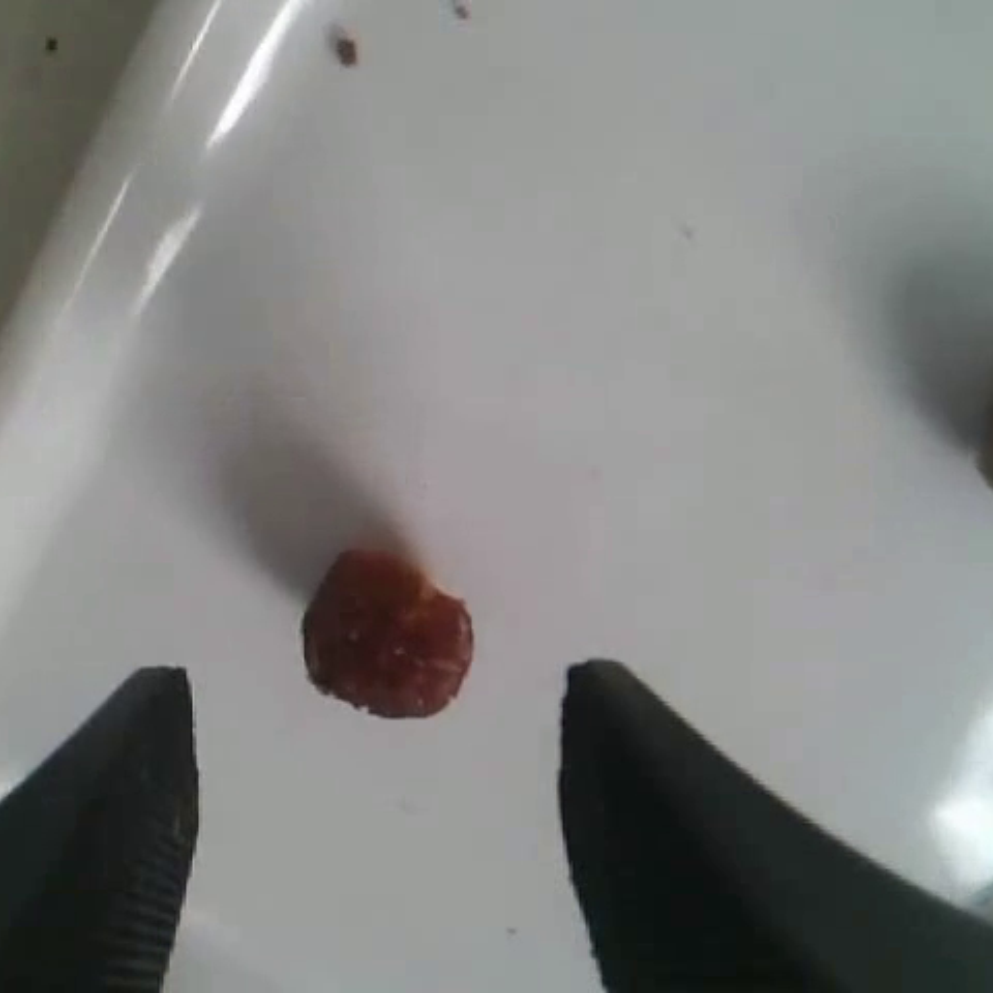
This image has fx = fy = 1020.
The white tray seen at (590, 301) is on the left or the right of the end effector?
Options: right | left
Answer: right
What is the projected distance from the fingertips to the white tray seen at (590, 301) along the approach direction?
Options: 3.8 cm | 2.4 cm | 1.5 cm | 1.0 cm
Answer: 3.8 cm
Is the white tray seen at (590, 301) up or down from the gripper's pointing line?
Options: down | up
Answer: up
